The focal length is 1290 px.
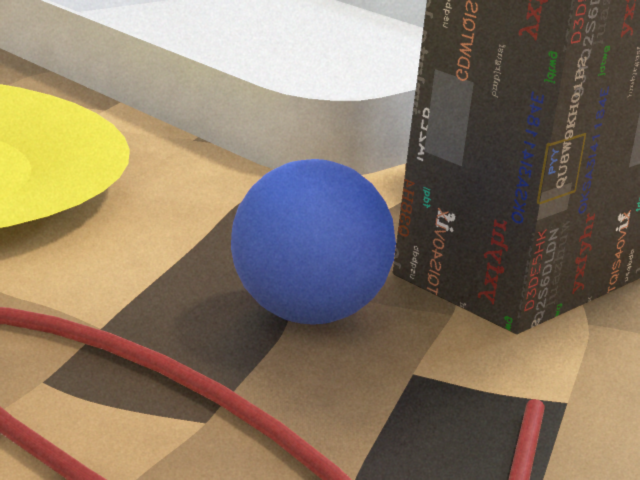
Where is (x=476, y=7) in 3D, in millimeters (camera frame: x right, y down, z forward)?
(53, -79, 434)

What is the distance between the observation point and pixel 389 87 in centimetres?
70.8

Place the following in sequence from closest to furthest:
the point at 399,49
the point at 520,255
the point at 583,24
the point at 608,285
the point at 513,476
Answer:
1. the point at 513,476
2. the point at 583,24
3. the point at 520,255
4. the point at 608,285
5. the point at 399,49

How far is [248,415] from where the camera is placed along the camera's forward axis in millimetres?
382

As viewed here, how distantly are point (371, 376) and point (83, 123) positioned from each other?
22.4 centimetres

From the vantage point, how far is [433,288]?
1.568ft

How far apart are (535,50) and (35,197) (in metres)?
0.204

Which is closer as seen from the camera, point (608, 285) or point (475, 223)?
point (475, 223)

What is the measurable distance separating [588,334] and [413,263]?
0.069m

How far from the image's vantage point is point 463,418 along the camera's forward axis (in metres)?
0.400

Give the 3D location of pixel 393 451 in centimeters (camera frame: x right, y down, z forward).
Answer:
(2.2, 6.2, 37.9)

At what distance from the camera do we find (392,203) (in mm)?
560

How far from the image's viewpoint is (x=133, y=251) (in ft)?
1.609

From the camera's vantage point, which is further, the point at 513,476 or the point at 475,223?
the point at 475,223

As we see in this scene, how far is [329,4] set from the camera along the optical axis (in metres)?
0.874

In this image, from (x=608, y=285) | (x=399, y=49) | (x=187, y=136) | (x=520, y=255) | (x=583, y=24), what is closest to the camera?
(x=583, y=24)

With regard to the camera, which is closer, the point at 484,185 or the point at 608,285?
the point at 484,185

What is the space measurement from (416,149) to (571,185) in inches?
2.31

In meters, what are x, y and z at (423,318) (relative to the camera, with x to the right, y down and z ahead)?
(0.037, 0.028, 0.461)

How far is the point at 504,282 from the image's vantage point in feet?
1.486

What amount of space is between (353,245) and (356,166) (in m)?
0.169

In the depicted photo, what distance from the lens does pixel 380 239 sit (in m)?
0.426

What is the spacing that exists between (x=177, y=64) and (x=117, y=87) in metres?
0.052
